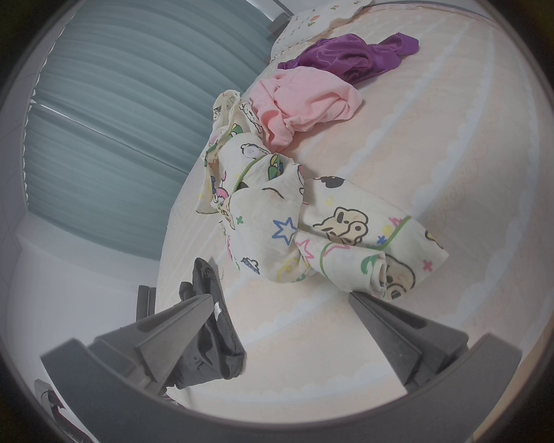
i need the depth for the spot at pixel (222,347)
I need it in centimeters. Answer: Estimated at 16.9 centimeters.
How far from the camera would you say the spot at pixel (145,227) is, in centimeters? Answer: Its depth is about 159.3 centimeters.
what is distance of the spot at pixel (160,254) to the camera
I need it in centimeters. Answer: The camera is 199.3 centimeters from the spot at pixel (160,254).
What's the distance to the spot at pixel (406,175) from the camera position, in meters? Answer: That's 0.099 meters.
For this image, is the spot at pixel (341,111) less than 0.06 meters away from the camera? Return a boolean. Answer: False
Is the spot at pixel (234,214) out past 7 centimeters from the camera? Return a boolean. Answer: True
